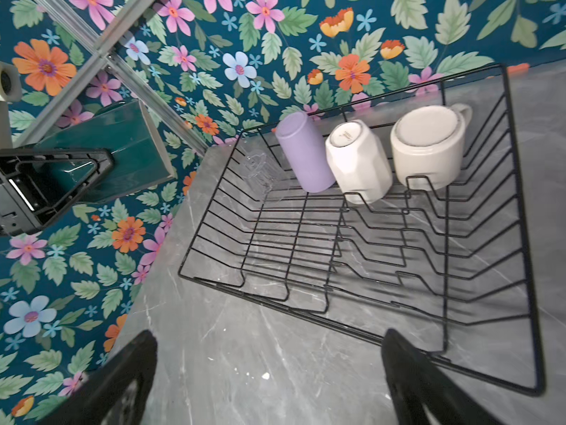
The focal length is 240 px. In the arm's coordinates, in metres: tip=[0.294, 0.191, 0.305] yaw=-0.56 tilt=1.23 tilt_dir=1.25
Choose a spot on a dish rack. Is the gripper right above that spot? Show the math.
Dish rack: pixel (416, 263)
Going straight down, the gripper lands at: (400, 394)
Gap right in the picture: about 0.070 m
Gap up in the picture: about 0.136 m
Picture right, in the arm's axes = (cos(yaw), sin(yaw)) = (cos(-0.56), sin(-0.56)) = (0.847, -0.531)
Picture up, in the arm's axes = (-sin(yaw), cos(yaw)) = (0.531, 0.847)
Move = gap right * picture right + gap up * picture up = 0.070 * (0.847, -0.531) + 0.136 * (0.531, 0.847) = (0.132, 0.078) m
New position = tip + move = (0.294, 0.191) + (0.132, 0.078) = (0.426, 0.269) m
Length of the move = sqrt(0.132^2 + 0.078^2) = 0.153 m
Lined up (within 0.02 m)? 0.153 >= 0.02, so no
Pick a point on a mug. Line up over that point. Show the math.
Mug: pixel (428, 133)
Going straight down, the gripper lands at: (400, 394)
Gap right in the picture: about 0.134 m
Gap up in the picture: about 0.238 m
Picture right, in the arm's axes = (cos(yaw), sin(yaw)) = (cos(-0.56), sin(-0.56)) = (0.847, -0.531)
Picture up, in the arm's axes = (-sin(yaw), cos(yaw)) = (0.531, 0.847)
Move = gap right * picture right + gap up * picture up = 0.134 * (0.847, -0.531) + 0.238 * (0.531, 0.847) = (0.240, 0.130) m
New position = tip + move = (0.294, 0.191) + (0.240, 0.130) = (0.534, 0.321) m
Length of the move = sqrt(0.240^2 + 0.130^2) = 0.273 m
Lined up already (within 0.02 m)? 0.273 >= 0.02, so no
